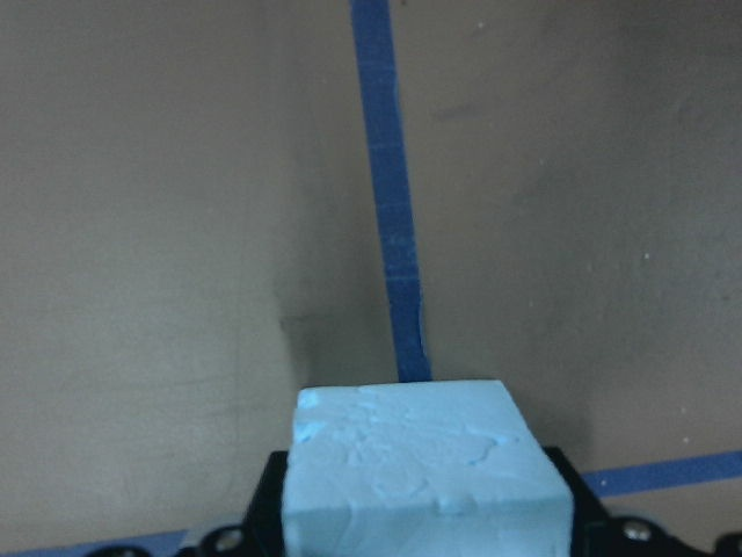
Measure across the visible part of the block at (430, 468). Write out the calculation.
True span ~ 5.8 cm
Edge pixels: (288, 468), (554, 468)
Apparent span = 554 - 288 = 266 px
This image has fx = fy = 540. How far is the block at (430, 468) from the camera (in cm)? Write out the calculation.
Depth = focal length * true span / apparent span = 540 * 5.8 / 266 = 11.8 cm
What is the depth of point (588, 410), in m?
0.168
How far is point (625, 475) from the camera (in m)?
0.174
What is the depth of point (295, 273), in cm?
15.5
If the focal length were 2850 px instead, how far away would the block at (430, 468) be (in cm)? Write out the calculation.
Depth = focal length * true span / apparent span = 2850 * 5.8 / 266 = 62.1 cm
